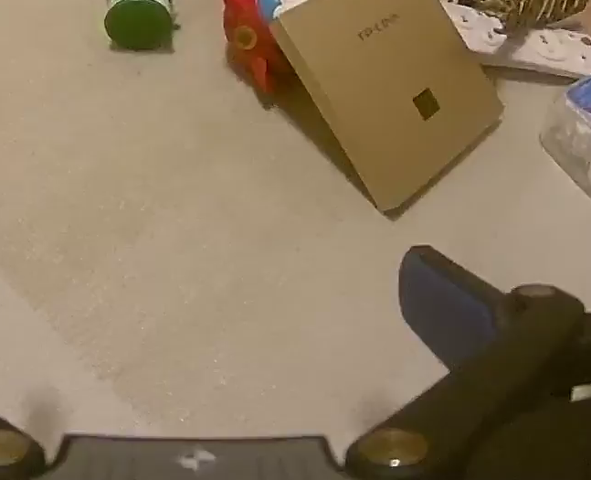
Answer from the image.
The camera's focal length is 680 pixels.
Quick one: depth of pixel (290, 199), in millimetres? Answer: About 264 mm.
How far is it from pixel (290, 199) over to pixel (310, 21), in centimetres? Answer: About 6.9 cm.
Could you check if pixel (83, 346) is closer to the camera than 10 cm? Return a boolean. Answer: False
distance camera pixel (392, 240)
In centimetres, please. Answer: About 26.3 cm.
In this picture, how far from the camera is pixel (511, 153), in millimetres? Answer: About 296 mm.
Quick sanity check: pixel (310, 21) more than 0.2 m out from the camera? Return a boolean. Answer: True
